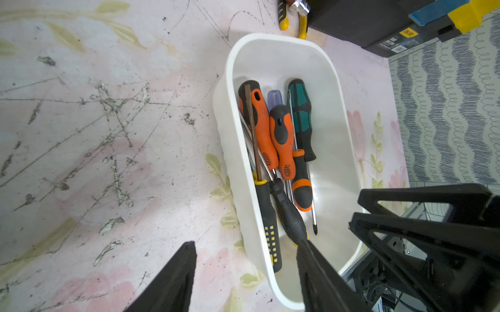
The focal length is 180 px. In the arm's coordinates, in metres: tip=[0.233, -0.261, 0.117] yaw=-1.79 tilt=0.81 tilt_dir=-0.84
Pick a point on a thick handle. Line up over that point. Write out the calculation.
Thick handle: at (282, 126)
Going straight down, the gripper lands at: (195, 219)
Error right in the image ≈ 0.080 m
Error up in the image ≈ 0.093 m
Image right, in the arm's axes = (cos(yaw), sin(yaw)) = (cos(-1.79), sin(-1.79)) = (-0.217, -0.976)
Image up, in the arm's axes = (-sin(yaw), cos(yaw)) = (0.976, -0.217)
Move = error right × image right + error up × image up = 0.080 × (-0.217, -0.976) + 0.093 × (0.976, -0.217) = (0.073, -0.098) m
Target = tip + move = (0.233, -0.261) + (0.073, -0.098) = (0.306, -0.359) m
Length of the move = √(0.073² + (-0.098)²) = 0.122 m
Lined up before moving (within 0.02 m)? 0.122 ≥ 0.02, so no
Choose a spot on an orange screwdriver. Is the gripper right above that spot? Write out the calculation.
Orange screwdriver: at (259, 112)
Going straight down, the gripper lands at: (195, 219)
Error right in the image ≈ 0.057 m
Error up in the image ≈ 0.108 m
Image right, in the arm's axes = (cos(yaw), sin(yaw)) = (cos(-1.79), sin(-1.79)) = (-0.217, -0.976)
Image up, in the arm's axes = (-sin(yaw), cos(yaw)) = (0.976, -0.217)
Move = error right × image right + error up × image up = 0.057 × (-0.217, -0.976) + 0.108 × (0.976, -0.217) = (0.093, -0.079) m
Target = tip + move = (0.233, -0.261) + (0.093, -0.079) = (0.326, -0.340) m
Length of the move = √(0.093² + (-0.079)²) = 0.122 m
Lined up (within 0.02 m)? 0.122 ≥ 0.02, so no
